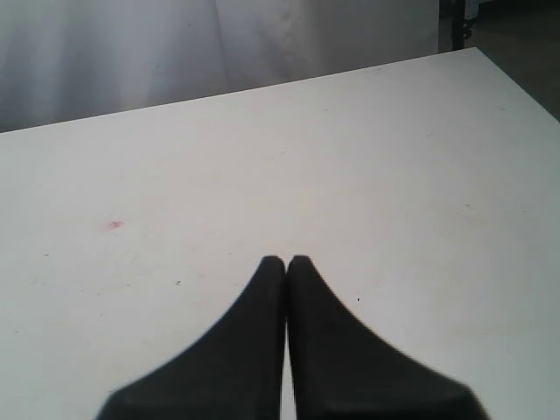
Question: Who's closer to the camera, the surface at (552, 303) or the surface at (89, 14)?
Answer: The surface at (552, 303)

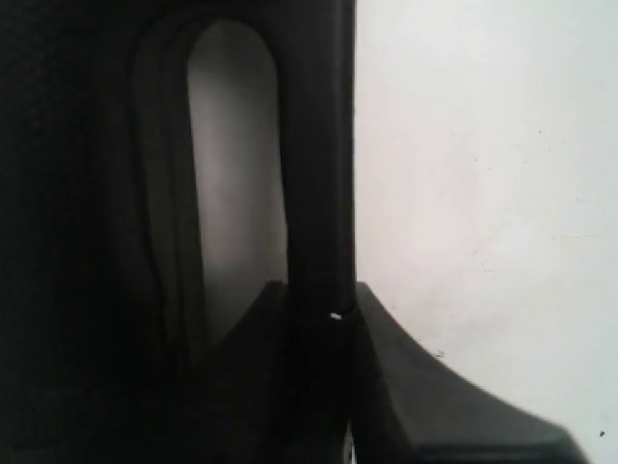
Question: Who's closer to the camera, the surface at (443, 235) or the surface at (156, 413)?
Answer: The surface at (156, 413)

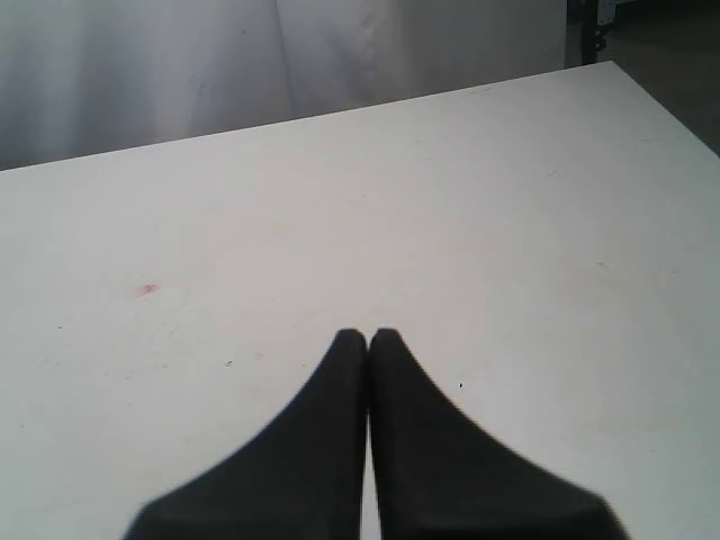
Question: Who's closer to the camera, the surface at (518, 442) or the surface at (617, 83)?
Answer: The surface at (518, 442)

